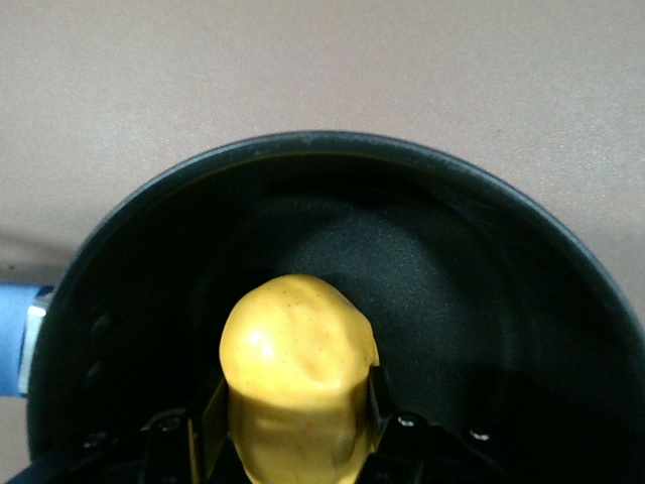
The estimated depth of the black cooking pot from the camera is 7 inches.
